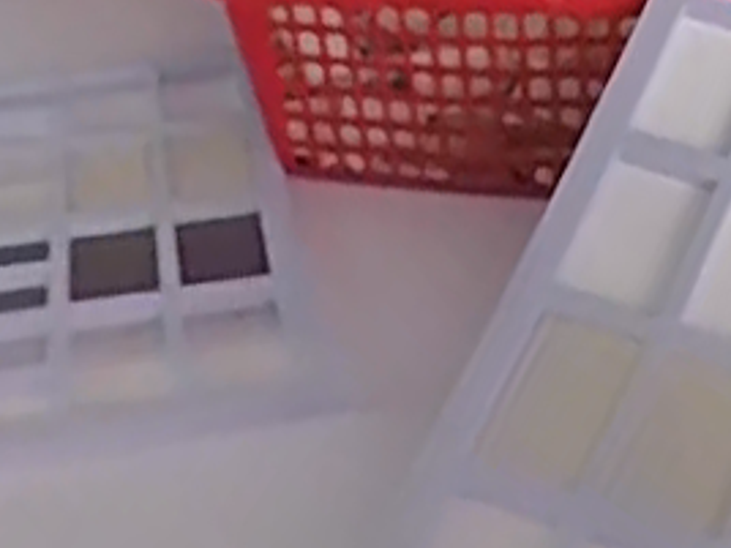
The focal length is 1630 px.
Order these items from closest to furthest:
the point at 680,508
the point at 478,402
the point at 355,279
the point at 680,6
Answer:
the point at 680,508 → the point at 478,402 → the point at 680,6 → the point at 355,279

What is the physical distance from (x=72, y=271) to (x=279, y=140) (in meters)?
0.155

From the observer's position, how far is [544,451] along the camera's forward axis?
28.98 inches

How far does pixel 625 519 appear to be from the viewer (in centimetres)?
71.2

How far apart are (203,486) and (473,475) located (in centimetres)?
14.6

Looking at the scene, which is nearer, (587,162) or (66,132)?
(587,162)

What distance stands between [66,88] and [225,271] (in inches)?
9.85

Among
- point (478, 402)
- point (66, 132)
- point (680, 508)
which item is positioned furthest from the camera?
point (66, 132)

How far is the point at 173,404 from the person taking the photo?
33.61 inches

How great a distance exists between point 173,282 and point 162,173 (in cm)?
12.6

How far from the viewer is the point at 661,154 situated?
0.820m

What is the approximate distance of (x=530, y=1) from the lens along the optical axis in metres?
0.900

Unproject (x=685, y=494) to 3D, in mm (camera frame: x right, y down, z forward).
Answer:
(139, 96, 710)

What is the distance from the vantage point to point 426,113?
986 mm

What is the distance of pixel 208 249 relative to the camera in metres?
0.986

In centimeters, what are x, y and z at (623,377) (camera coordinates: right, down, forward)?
(11.8, 4.7, 74.7)

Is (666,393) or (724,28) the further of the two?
(724,28)

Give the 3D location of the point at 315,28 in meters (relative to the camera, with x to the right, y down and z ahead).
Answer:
(-0.030, -0.144, 0.956)

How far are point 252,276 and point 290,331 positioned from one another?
5.5 cm

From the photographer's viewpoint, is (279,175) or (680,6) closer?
(680,6)

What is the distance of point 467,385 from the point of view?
796 mm

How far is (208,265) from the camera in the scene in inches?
38.42

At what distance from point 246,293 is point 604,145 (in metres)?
0.234
